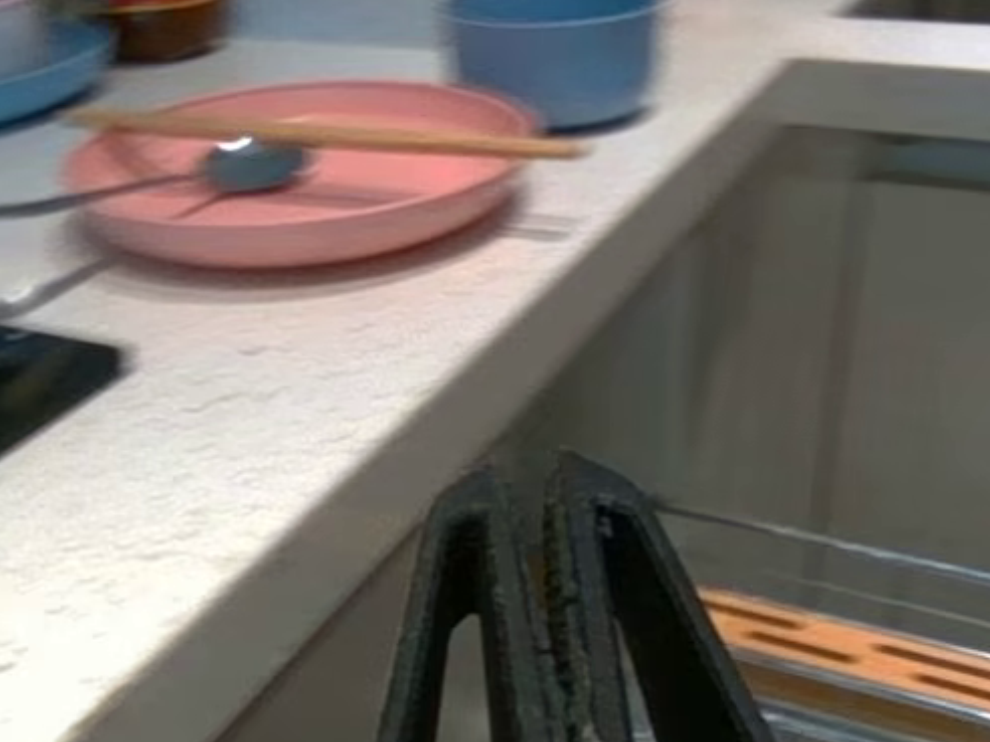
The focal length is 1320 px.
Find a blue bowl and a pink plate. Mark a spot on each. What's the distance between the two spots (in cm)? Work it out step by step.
Blue bowl: at (552, 35), depth ≈ 59.5 cm
Pink plate: at (300, 226), depth ≈ 46.2 cm
Difference across the image ≈ 15.9 cm
Depth difference = 59.5 − 46.2 = 13.3 cm
Distance = √(difference across the image² + depth difference²) = √(15.9² + 13.3²) = 20.7 cm
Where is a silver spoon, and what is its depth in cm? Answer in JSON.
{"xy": [246, 165], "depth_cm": 54.6}
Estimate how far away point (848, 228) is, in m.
0.79
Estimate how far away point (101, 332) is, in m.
0.44
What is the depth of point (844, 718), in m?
0.71
